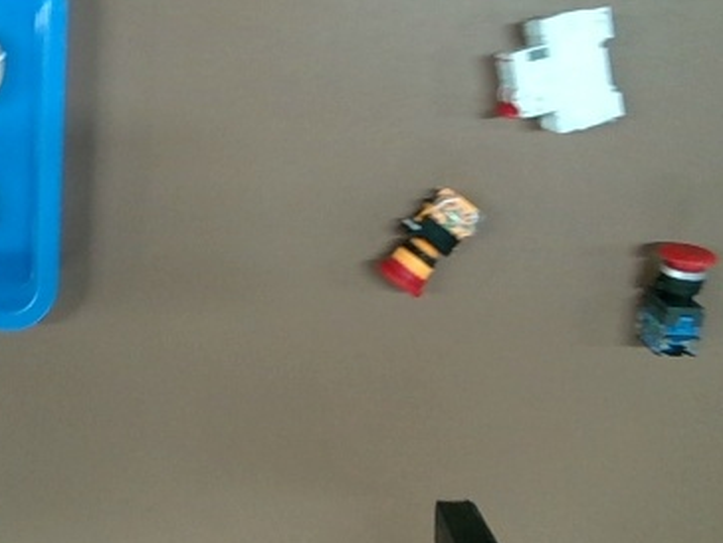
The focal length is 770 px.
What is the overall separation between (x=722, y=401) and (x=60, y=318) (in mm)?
521

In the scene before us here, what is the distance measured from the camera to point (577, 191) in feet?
1.91

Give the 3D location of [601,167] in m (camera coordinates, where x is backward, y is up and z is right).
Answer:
(-0.580, 0.076, 0.172)

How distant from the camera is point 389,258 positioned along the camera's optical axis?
0.56m

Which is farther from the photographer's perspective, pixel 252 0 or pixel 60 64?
pixel 252 0

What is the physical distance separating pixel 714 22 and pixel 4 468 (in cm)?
62.8

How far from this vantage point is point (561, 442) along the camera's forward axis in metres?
0.64

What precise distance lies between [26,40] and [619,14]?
41.2cm

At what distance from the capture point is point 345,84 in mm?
540

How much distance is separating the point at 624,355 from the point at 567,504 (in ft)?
0.44

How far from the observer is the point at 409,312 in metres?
0.59

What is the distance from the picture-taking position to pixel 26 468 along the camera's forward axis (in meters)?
0.59

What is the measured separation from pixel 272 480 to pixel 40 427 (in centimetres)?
19.0

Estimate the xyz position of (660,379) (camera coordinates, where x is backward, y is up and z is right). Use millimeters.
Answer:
(-636, -83, 231)

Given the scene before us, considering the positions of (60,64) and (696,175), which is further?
(696,175)

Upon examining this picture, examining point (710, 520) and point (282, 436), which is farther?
point (710, 520)

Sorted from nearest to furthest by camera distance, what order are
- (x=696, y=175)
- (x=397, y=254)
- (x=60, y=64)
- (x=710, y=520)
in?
(x=60, y=64) → (x=397, y=254) → (x=696, y=175) → (x=710, y=520)

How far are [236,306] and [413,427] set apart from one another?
17.1 cm

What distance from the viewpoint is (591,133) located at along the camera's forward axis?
57.2 centimetres

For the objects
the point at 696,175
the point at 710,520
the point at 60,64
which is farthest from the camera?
the point at 710,520

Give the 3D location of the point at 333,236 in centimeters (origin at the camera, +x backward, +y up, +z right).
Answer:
(-57.1, 2.6, -2.2)

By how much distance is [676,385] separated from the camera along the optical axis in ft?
2.10

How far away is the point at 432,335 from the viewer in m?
0.60
